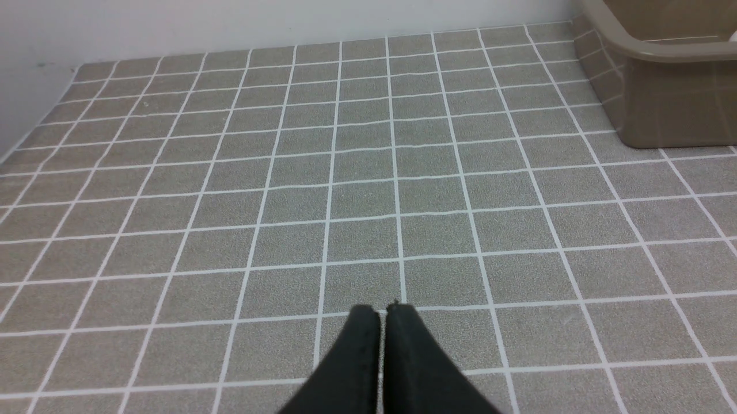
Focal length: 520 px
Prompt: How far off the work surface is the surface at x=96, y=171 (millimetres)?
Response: About 0 millimetres

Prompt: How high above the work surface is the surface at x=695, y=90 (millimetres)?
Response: About 56 millimetres

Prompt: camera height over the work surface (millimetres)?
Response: About 237 millimetres

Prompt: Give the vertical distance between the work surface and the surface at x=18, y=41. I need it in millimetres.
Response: About 29 millimetres

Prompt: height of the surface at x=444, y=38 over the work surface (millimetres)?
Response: About 0 millimetres

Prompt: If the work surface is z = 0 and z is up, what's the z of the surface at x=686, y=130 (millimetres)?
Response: About 21 millimetres

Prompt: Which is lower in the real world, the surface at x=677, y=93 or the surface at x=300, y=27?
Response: The surface at x=300, y=27

